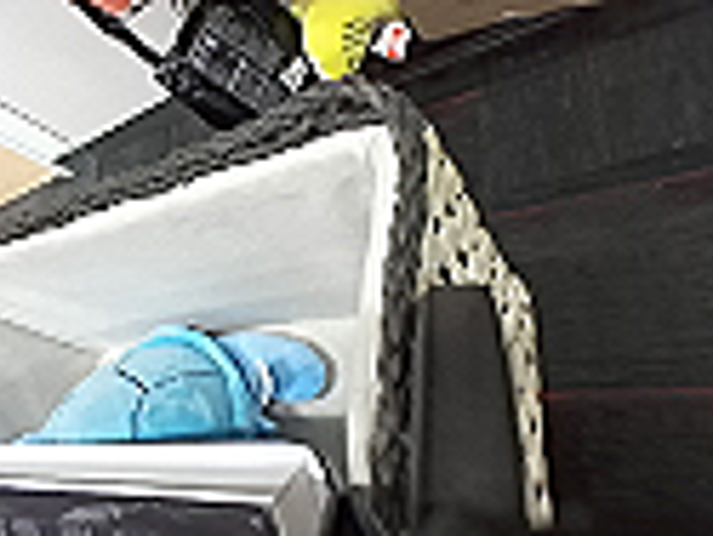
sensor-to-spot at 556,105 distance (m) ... 0.983
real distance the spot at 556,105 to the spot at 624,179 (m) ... 0.205
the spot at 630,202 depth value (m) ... 0.856
